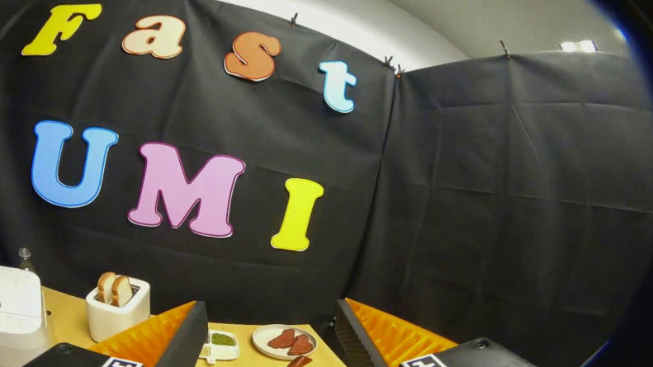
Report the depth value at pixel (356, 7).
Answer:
The range from the camera to pixel (356, 7) is 142.8 centimeters.
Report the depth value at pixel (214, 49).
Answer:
The range from the camera to pixel (214, 49) is 81.1 centimeters.
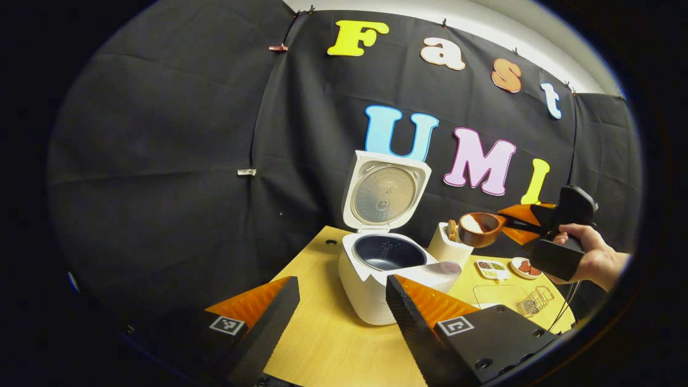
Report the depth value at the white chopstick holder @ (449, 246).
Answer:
The range from the camera to the white chopstick holder @ (449, 246) is 57.4 centimeters.
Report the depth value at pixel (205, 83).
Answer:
The range from the camera to pixel (205, 83) is 47.9 centimeters.
